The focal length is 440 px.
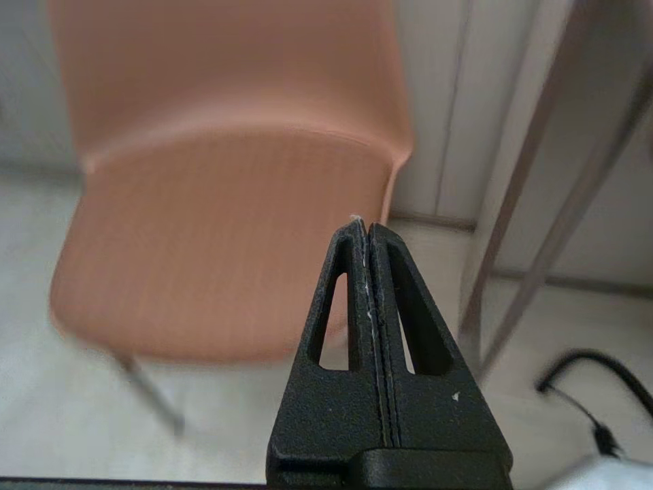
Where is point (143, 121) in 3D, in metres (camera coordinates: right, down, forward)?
(-0.297, -0.200, 0.713)

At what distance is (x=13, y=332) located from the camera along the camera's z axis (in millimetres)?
1075

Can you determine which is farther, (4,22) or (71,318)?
(4,22)

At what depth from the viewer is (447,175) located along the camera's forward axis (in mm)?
946

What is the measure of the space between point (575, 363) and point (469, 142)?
1.695 ft

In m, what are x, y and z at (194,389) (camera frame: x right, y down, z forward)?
(-0.283, 0.309, 0.936)

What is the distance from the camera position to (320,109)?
69.4 centimetres

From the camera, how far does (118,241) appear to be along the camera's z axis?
611 mm

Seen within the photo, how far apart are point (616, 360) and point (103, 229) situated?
100.3cm

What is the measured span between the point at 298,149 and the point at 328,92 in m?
0.097

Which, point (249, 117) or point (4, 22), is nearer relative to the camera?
point (249, 117)

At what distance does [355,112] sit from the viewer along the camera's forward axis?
0.685m

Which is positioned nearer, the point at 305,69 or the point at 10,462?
the point at 305,69

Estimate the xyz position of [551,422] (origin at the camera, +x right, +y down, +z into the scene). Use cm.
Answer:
(44.9, 35.5, 86.5)

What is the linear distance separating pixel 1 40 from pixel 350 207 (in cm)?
82.2

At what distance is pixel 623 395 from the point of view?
87.2cm

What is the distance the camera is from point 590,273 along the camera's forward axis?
0.988m

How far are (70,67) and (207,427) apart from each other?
691mm

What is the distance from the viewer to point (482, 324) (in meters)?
0.965

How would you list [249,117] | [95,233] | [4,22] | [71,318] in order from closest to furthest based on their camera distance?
[71,318], [95,233], [249,117], [4,22]

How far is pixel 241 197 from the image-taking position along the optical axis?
64.5 cm

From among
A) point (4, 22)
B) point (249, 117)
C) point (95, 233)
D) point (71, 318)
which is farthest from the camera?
point (4, 22)

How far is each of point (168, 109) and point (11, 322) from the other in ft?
2.527
